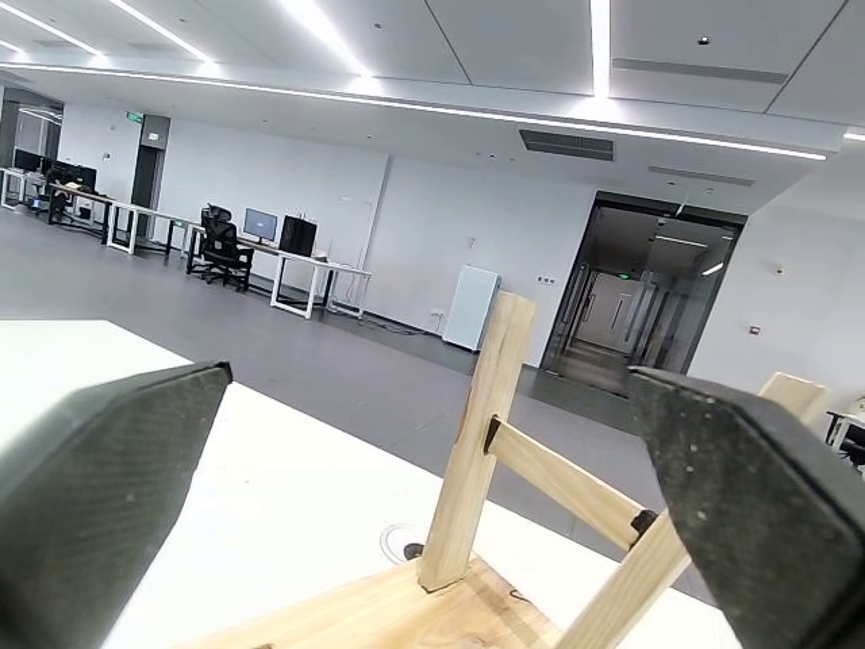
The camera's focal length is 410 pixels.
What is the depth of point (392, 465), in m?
0.484
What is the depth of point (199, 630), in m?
0.225
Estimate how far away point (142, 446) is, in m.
0.064
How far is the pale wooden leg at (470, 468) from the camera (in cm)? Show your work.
Actual size ≈ 21.3 cm
Opposite edges: (435, 590), (520, 298)
Size in the image = √((520 − 435)² + (590 − 298)²) = 304 px
Depth = focal length × actual size ÷ size in the image = 410 × 21.3 ÷ 304 = 28.7 cm
